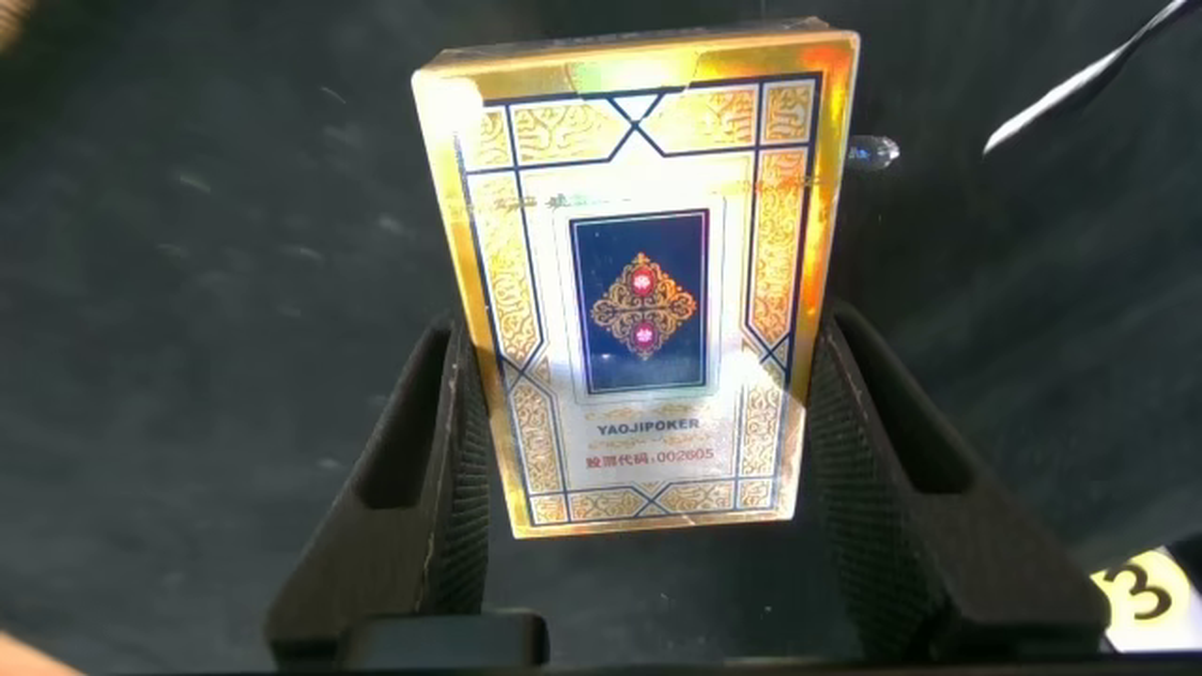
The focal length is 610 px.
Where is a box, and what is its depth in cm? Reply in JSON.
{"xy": [635, 151], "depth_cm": 8.6}
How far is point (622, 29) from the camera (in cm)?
17.6
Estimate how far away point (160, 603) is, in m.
0.29
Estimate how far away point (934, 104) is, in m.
0.18
